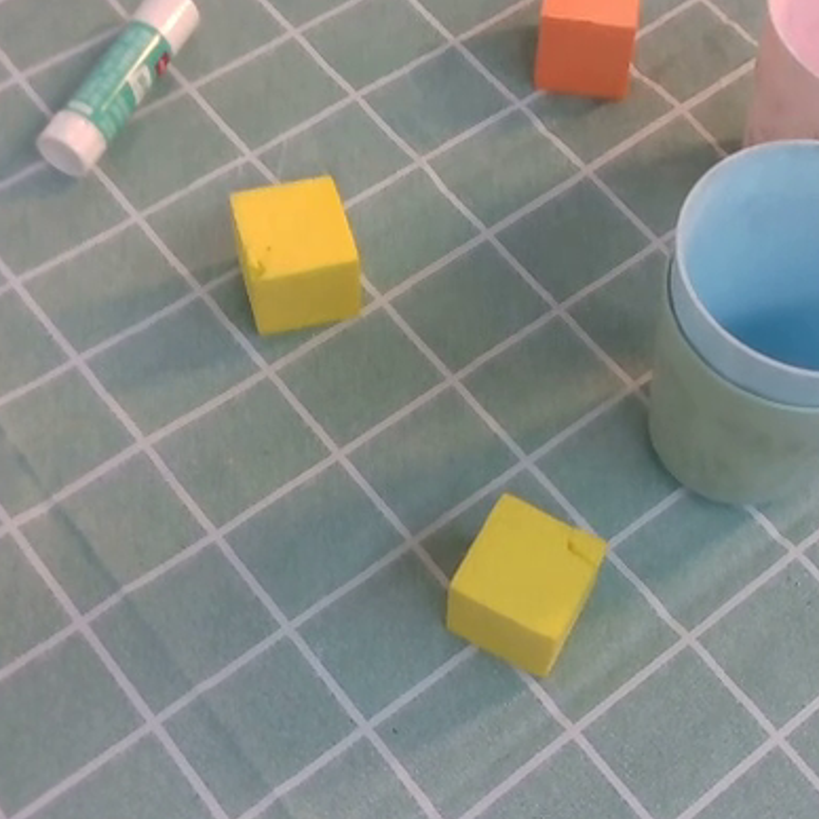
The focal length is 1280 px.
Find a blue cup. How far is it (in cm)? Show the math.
Position in the image: (815, 262)
Edges: (816, 142), (816, 406)
Size in the image = 406 − 142 = 264 px
Real size ≈ 7.6 cm
Distance from the camera = focal length × real size / size in the image = 1280 × 7.6 / 264 = 36.8 cm
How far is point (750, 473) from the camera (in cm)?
39.4
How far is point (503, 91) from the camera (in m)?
0.497
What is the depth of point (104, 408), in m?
0.426
